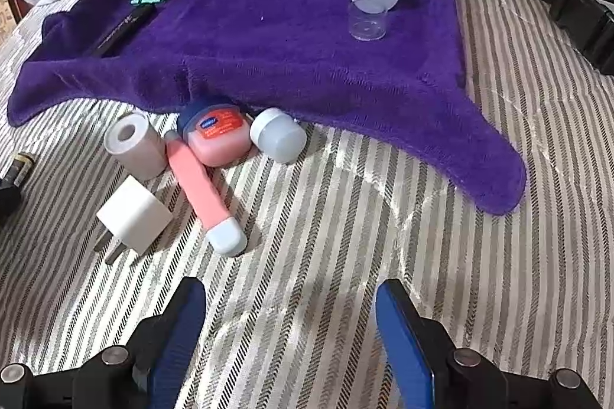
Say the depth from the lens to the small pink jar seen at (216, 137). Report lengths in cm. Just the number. 18.3
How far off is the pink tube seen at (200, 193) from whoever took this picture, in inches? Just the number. 7.1
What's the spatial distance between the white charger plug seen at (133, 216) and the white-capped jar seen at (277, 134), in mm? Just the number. 82
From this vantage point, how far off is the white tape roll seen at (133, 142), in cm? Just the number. 17.8
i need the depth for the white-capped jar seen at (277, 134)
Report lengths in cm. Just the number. 17.8
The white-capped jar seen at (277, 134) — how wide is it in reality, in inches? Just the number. 1.2
